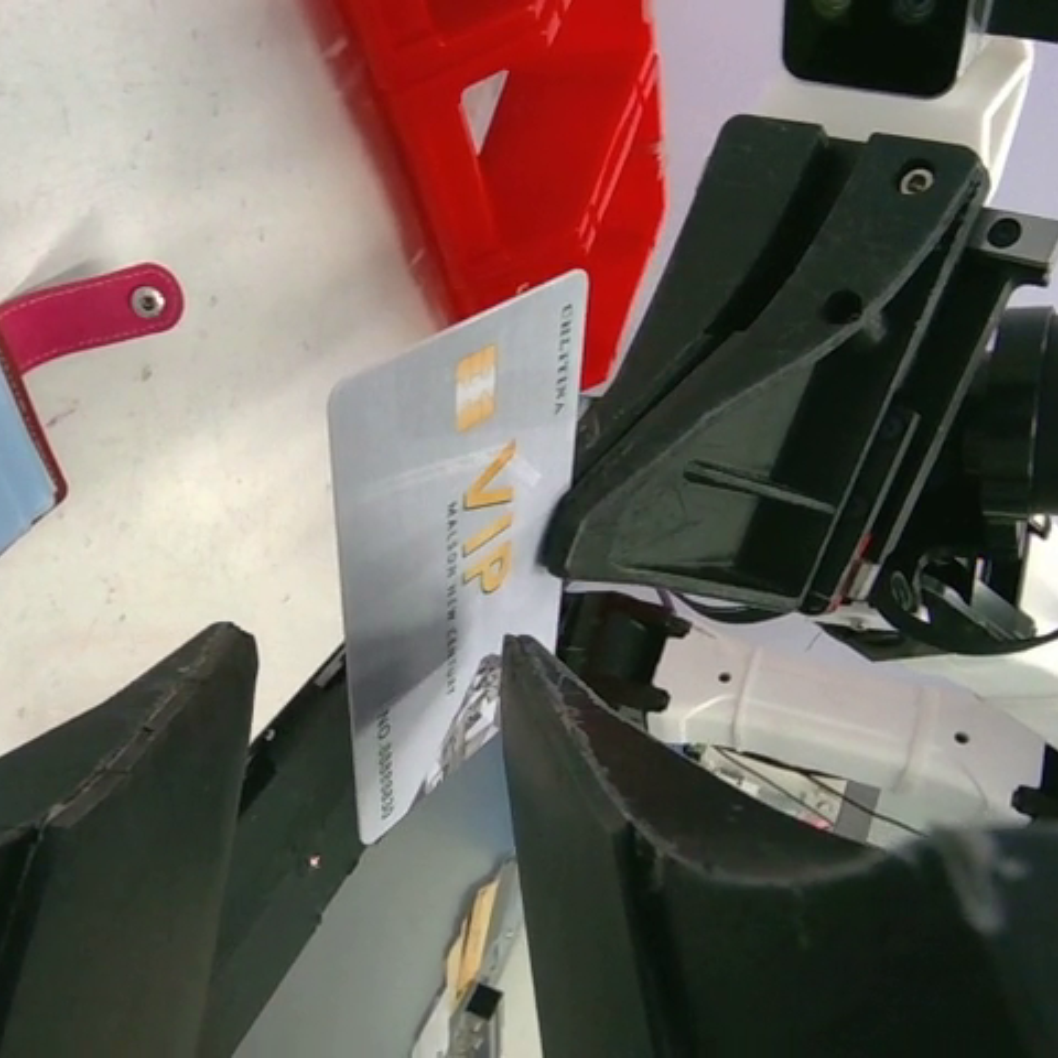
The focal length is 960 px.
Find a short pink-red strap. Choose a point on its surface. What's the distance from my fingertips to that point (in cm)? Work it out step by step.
Where the fingertips would meet: at (371, 649), depth ≈ 14.9 cm
Short pink-red strap: at (93, 309), depth ≈ 28.2 cm
Forward = object depth - fingertip depth = 28.2 - 14.9 = 13.3 cm
Right of the fingertips ≈ -8.7 cm
Down from the fingertips ≈ -8.5 cm
Distance = sqrt(forward^2 + right^2 + down^2) = sqrt(13.3^2 + (-8.7)^2 + (-8.5)^2) = 18.0 cm
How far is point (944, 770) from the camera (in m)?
0.479
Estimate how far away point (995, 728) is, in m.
0.484
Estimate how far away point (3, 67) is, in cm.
25.8
